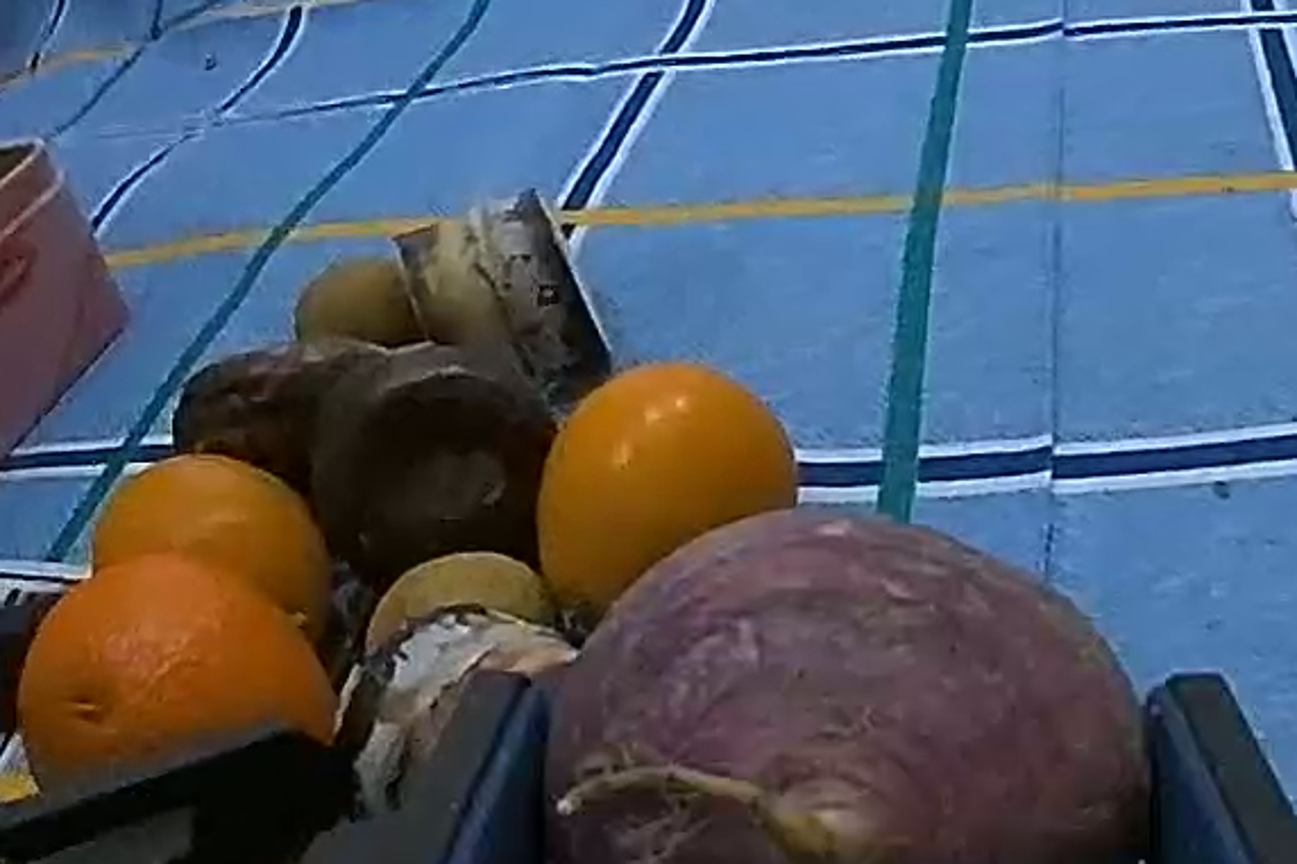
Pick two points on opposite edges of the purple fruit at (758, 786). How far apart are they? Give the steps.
Actual size: about 4.6 cm
Edges: (546, 774), (1146, 809)
Size in the image = sqrt((1146 - 546)^2 + (809 - 774)^2) = 601 px
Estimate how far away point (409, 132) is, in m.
0.352
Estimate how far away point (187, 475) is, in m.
0.191
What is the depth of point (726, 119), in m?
0.320
